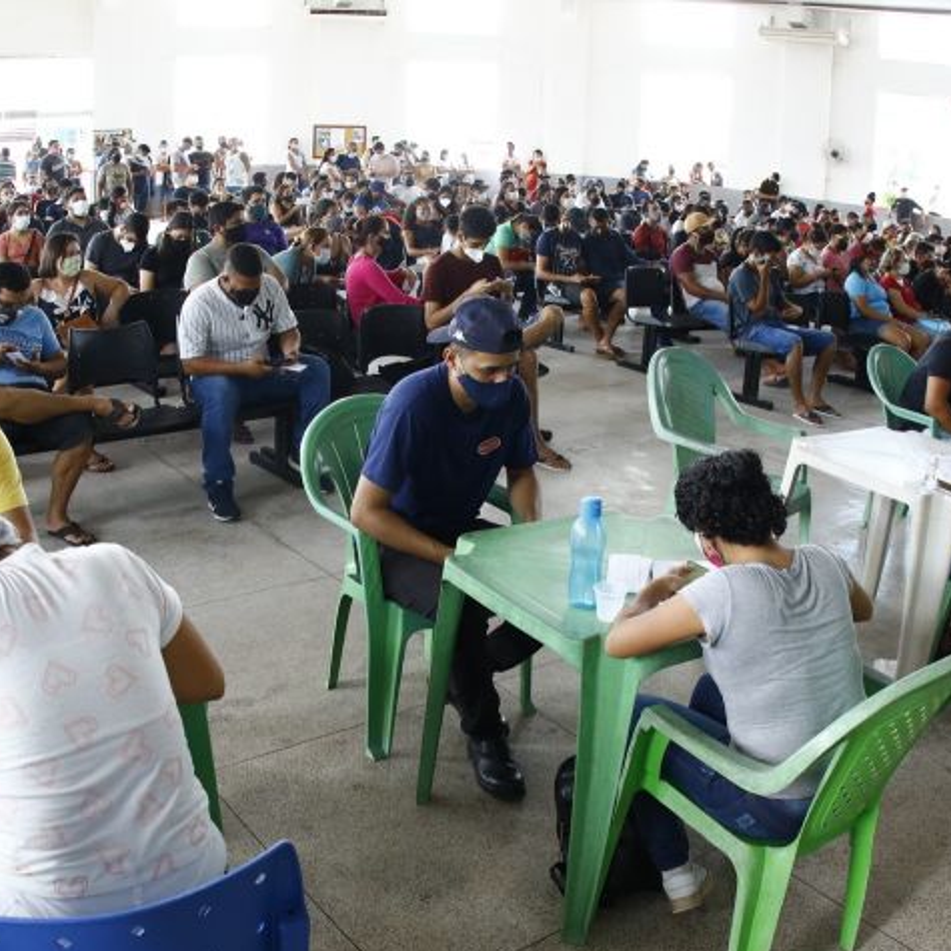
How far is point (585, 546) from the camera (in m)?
3.139
